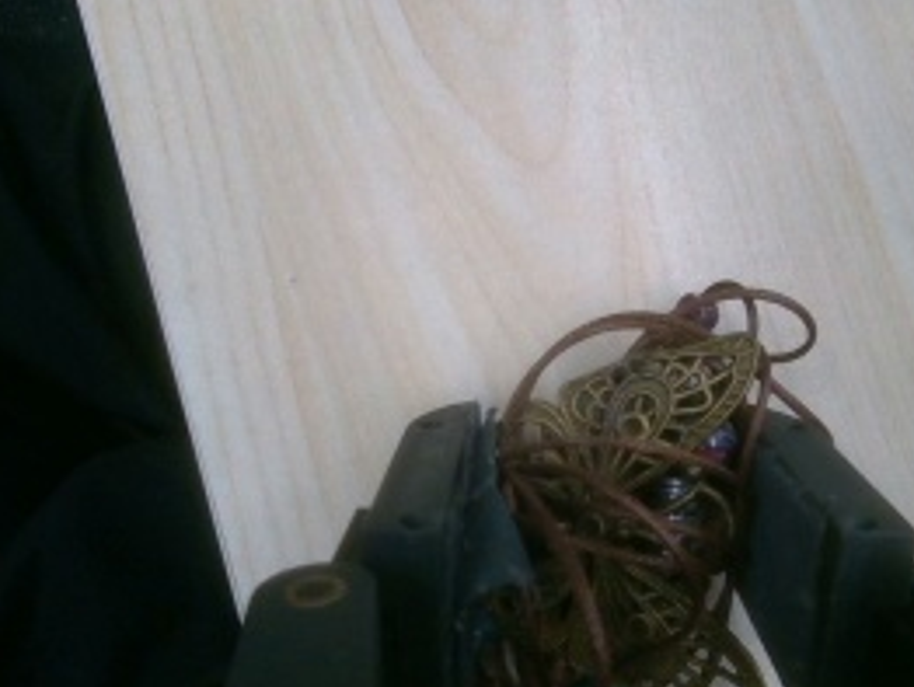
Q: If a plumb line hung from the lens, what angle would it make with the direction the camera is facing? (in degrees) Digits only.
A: 12
